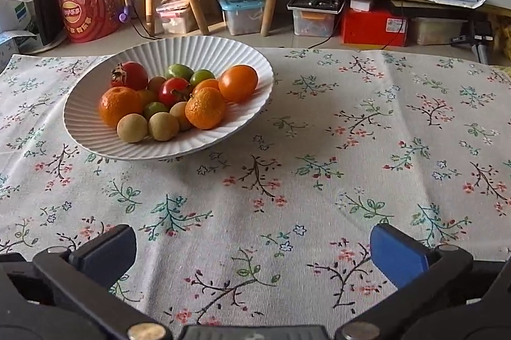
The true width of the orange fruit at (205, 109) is 3 centimeters.
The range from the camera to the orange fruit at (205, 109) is 30 centimeters.
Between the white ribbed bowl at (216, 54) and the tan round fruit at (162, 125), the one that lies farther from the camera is the white ribbed bowl.
